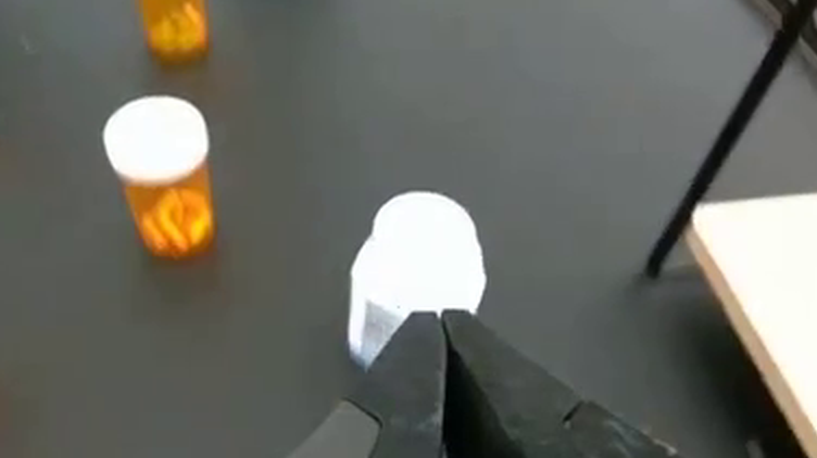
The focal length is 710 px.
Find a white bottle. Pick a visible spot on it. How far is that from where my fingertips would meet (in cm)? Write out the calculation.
Where the fingertips would meet: at (436, 336), depth ~ 10.9 cm
White bottle: at (420, 265), depth ~ 26.5 cm
Forward = object depth - fingertip depth = 26.5 - 10.9 = 15.6 cm
Right of the fingertips ~ 0.9 cm
Down from the fingertips ~ 0.0 cm
Total distance = sqrt(forward**2 + right**2 + down**2) = sqrt(15.6**2 + 0.9**2 + 0.0**2) = 15.6 cm
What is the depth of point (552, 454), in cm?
6.3
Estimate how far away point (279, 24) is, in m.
0.489
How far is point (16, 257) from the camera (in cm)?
35.1
